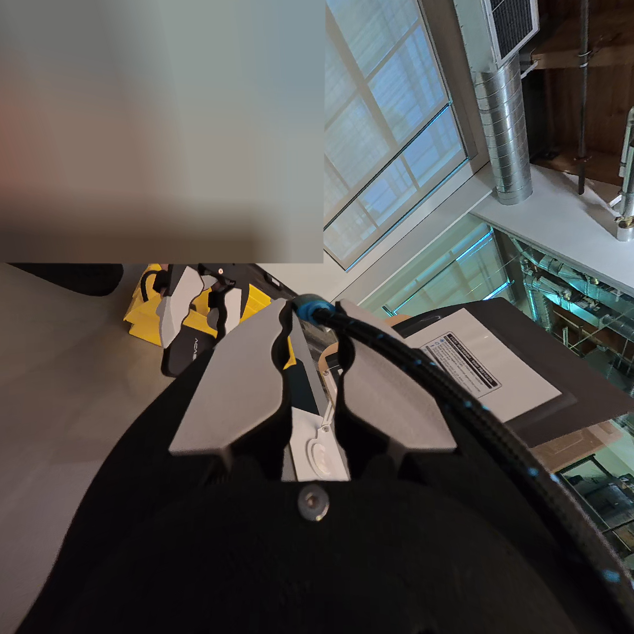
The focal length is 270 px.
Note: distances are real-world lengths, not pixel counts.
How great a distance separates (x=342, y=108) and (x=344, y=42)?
17.84 inches

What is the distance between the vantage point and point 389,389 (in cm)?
7.9

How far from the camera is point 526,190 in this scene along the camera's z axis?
285.5cm

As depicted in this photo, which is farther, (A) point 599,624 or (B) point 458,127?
(B) point 458,127

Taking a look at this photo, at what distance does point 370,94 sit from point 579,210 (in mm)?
2302

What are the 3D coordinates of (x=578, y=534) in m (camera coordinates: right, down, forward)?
(0.046, 0.038, 0.047)

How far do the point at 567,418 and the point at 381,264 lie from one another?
3509 mm

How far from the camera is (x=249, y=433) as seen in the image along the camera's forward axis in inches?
2.62

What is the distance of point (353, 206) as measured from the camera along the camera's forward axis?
3.292m

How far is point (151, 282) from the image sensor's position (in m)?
0.493

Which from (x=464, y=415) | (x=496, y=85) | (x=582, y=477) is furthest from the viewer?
(x=582, y=477)

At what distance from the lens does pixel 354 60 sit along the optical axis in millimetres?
2412

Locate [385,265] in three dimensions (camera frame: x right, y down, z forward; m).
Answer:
(0.953, -0.706, 3.680)

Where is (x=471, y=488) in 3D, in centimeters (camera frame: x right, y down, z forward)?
(3.2, 3.6, 5.6)

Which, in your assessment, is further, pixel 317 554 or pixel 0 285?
pixel 0 285

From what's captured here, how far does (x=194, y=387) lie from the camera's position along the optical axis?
0.261ft

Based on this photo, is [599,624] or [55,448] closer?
[599,624]

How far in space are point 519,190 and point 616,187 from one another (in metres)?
0.730

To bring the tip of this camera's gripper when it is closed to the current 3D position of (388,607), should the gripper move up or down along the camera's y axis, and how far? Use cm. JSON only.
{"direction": "down", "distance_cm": 4.9}

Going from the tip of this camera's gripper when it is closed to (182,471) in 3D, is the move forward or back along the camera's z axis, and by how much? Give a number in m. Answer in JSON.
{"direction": "back", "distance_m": 0.086}

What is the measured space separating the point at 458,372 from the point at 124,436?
48.8cm

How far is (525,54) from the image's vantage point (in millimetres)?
2229

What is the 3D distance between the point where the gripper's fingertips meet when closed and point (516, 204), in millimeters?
3819

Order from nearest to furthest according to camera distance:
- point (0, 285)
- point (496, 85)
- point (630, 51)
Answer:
1. point (0, 285)
2. point (630, 51)
3. point (496, 85)

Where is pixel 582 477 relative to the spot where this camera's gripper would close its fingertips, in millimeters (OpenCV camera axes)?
(4602, 2798, 4468)

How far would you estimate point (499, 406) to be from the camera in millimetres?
399

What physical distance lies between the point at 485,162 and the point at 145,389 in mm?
4286
